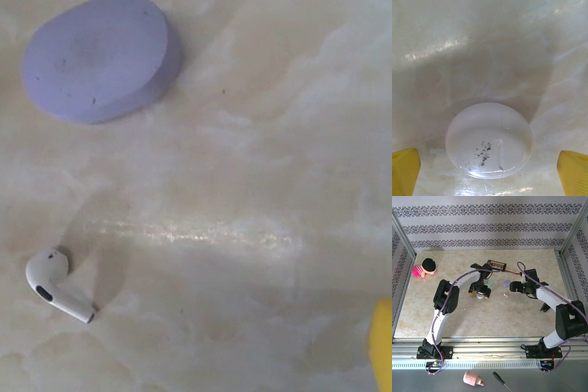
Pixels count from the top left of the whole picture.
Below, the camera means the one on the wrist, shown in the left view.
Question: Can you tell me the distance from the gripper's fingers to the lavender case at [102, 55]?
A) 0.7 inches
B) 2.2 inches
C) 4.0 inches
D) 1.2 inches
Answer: C) 4.0 inches

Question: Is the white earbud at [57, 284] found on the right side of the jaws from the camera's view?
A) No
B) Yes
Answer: A) No

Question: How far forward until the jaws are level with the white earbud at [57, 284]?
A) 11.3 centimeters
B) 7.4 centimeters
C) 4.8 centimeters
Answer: B) 7.4 centimeters

